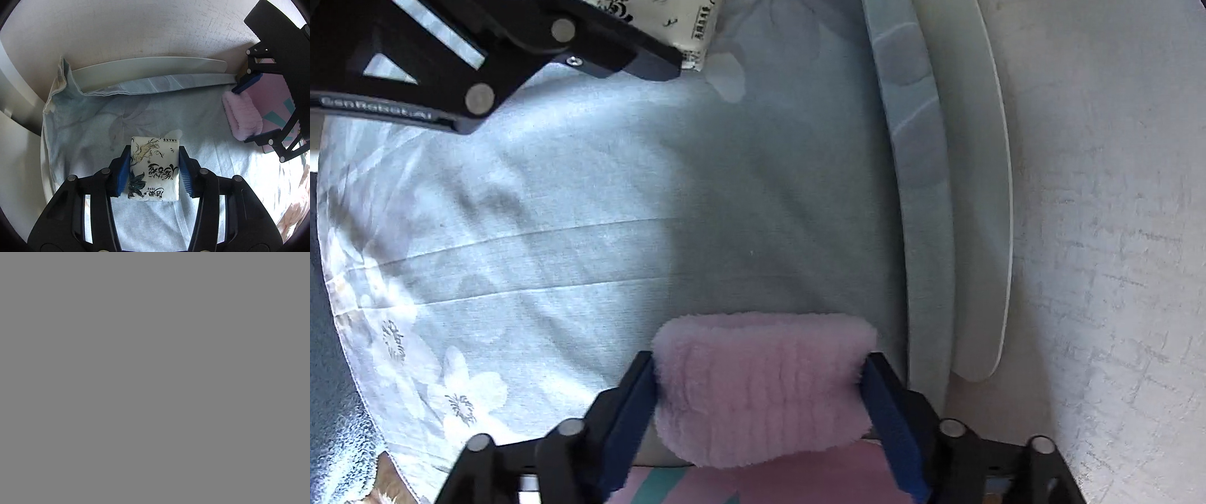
1. What's the depth to the pale blue bedsheet located at (97,126)? In centimeters, please.
Roughly 12.8 centimeters.
2. Kindly provide the distance between the tissue packet located at (154,170) and the pale blue bedsheet located at (97,126). In centimeters, please.
8.2 centimeters or so.
3. What's the depth of the tissue packet located at (154,170) in this frame? In centimeters, please.
Roughly 9.9 centimeters from the viewpoint.
4. Is point (122,201) nearer to the point the photo was taken from than point (253,164)? (Y/N)
Y
